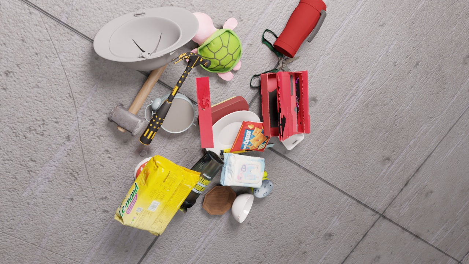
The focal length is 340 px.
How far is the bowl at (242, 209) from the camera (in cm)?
127.0
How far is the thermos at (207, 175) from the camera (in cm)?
113.3
